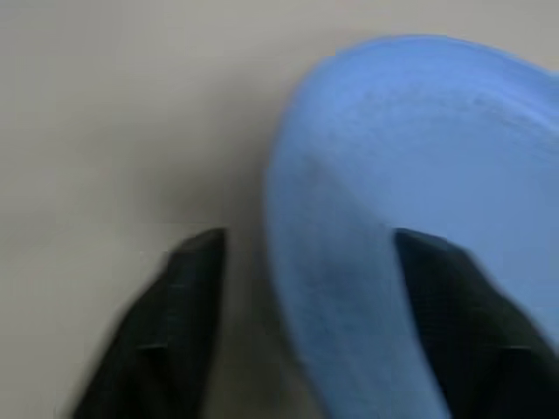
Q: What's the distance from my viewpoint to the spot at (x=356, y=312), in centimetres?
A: Roughly 10.2cm from the viewpoint.
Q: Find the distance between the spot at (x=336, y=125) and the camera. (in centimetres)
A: About 13.7cm from the camera.
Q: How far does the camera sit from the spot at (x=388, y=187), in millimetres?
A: Estimated at 139mm.
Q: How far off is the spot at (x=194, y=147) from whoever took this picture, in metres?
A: Roughly 0.122m from the viewpoint.
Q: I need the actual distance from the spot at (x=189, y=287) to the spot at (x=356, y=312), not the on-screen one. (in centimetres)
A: Best guess: 5.4cm.
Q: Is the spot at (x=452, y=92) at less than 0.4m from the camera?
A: yes
